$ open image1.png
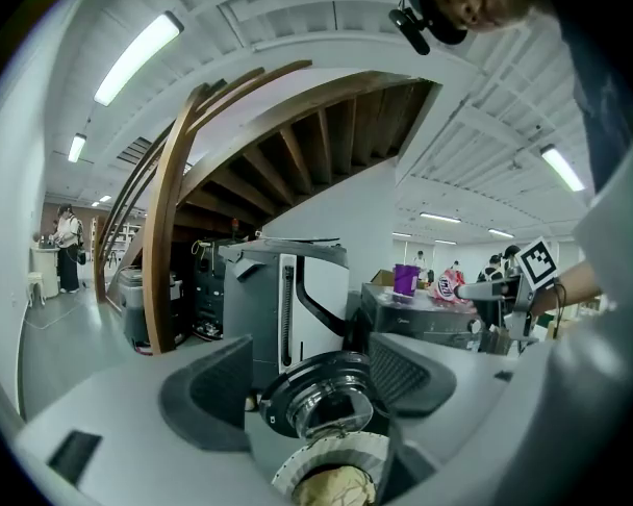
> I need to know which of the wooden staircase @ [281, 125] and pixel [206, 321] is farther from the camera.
pixel [206, 321]
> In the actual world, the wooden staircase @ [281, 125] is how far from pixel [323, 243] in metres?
0.77
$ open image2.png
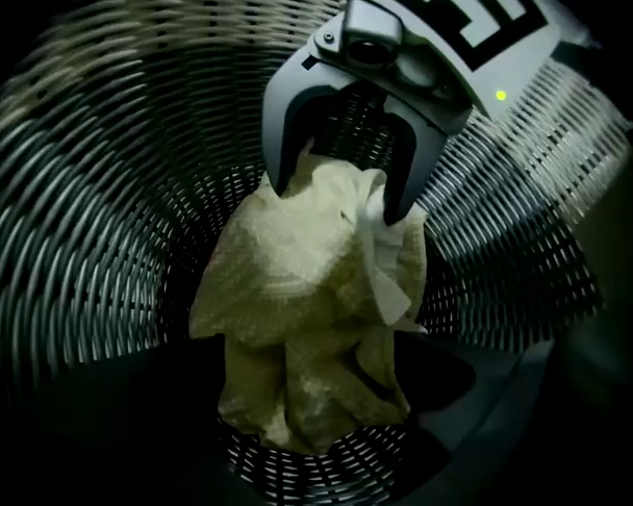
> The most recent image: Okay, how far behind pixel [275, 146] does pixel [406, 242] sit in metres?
0.06
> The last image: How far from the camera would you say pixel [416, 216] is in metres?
0.18
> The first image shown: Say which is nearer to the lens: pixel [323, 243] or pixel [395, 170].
pixel [323, 243]
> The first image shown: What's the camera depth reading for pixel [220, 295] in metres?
1.29
